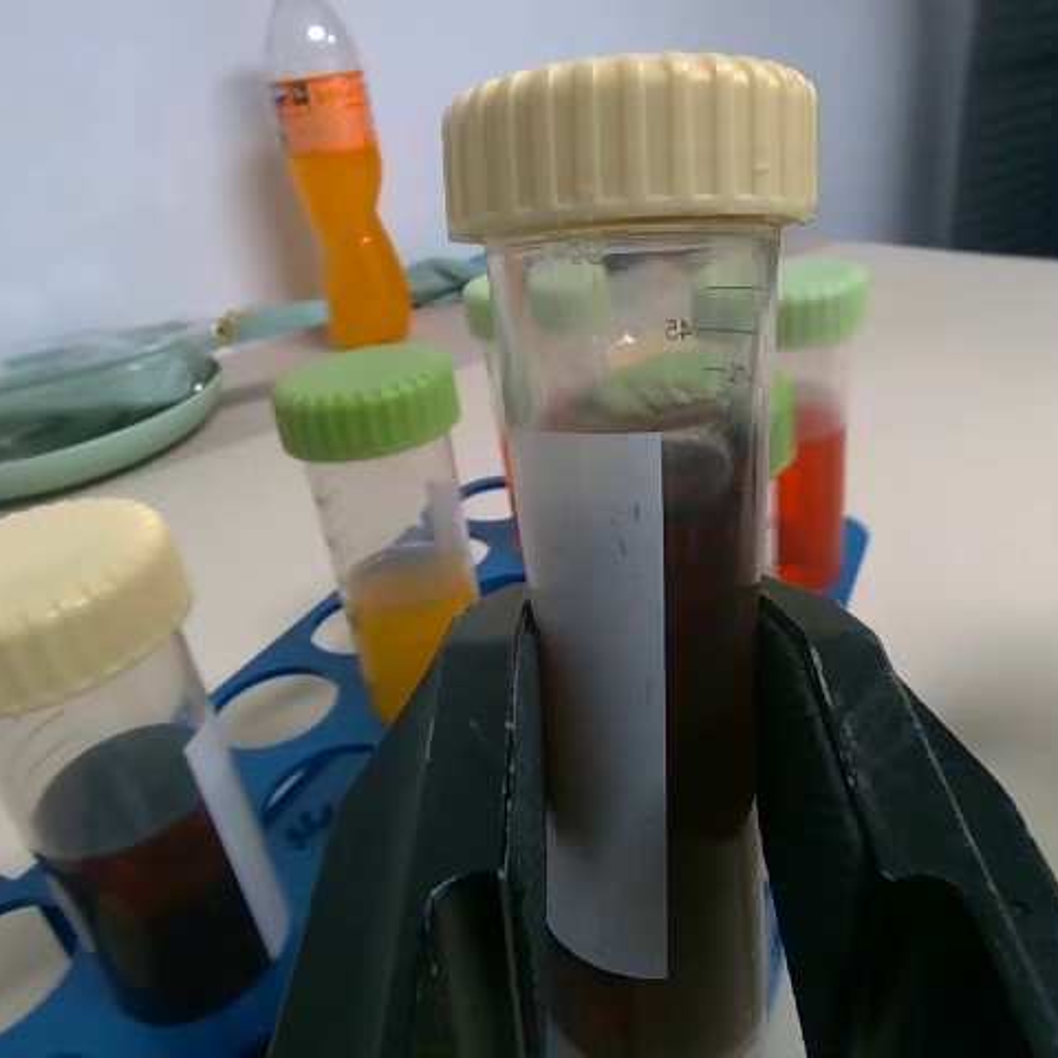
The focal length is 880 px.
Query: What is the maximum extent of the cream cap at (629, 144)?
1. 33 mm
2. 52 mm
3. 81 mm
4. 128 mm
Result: 1. 33 mm
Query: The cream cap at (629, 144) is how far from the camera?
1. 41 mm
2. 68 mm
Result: 2. 68 mm
